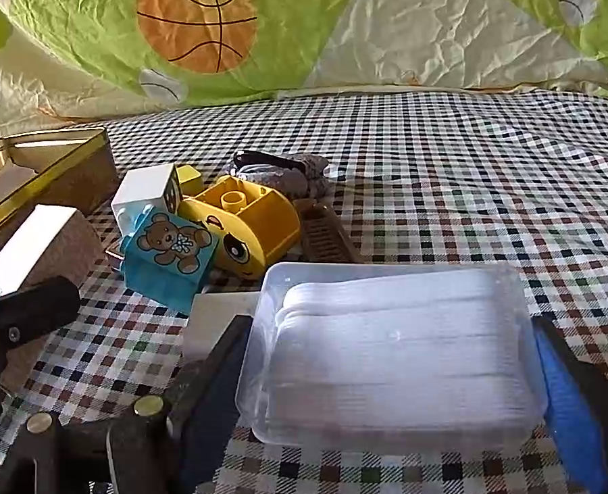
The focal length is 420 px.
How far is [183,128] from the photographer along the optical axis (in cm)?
45.2

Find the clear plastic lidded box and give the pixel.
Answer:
(393, 353)

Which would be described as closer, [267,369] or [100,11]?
[267,369]

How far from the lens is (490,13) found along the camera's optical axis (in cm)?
40.2

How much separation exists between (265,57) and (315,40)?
0.06 meters

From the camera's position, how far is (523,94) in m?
0.44

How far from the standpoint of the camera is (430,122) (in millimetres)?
390

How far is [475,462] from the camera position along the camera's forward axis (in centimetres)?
11.8

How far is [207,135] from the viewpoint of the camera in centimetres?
42.6

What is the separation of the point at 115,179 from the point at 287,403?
0.30 meters

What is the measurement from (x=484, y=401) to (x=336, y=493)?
0.06 m

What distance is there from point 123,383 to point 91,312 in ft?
0.20

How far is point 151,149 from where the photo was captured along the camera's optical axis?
41.2 centimetres

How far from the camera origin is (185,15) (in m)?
0.43

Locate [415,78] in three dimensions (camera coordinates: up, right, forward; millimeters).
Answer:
(206, 132, 464)

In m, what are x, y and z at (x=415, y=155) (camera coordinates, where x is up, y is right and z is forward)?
(0.076, 0.092, 0.329)

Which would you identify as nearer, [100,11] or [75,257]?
[75,257]

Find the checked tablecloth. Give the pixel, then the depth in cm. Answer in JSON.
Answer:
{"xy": [587, 218], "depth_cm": 22.4}

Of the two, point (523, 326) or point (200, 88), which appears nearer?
point (523, 326)
